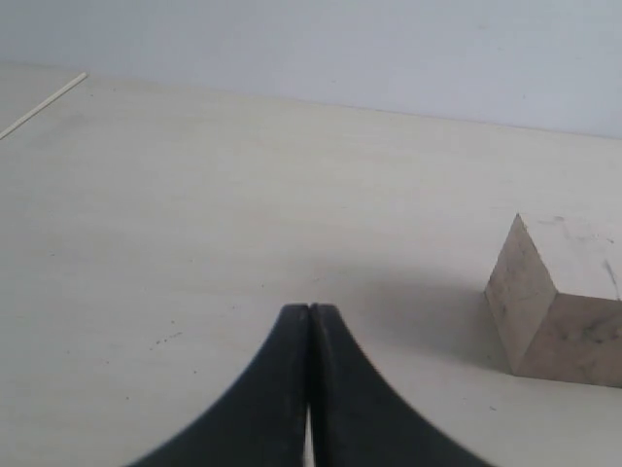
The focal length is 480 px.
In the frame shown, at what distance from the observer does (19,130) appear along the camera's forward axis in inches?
21.49

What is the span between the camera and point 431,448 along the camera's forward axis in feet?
0.21

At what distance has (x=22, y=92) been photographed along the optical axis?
62.8 cm

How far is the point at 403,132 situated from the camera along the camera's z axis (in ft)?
2.00

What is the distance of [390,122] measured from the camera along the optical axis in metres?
0.64

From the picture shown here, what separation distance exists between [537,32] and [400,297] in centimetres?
41.6

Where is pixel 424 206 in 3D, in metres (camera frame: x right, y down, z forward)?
(0.113, -0.005, 0.471)

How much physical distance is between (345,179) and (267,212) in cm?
10.2

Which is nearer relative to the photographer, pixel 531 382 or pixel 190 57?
pixel 531 382

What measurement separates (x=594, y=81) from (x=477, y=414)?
0.50 meters

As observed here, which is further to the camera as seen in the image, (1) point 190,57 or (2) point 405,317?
(1) point 190,57

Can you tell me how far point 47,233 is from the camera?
0.40m

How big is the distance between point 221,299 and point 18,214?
20.8 cm

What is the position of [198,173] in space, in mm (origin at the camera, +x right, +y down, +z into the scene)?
(-114, -39, 493)

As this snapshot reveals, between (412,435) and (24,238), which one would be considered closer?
(412,435)

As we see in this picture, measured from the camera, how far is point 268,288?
0.37m

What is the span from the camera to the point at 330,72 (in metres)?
0.65

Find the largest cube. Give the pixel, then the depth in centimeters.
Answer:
[558, 297], 27.2 centimeters
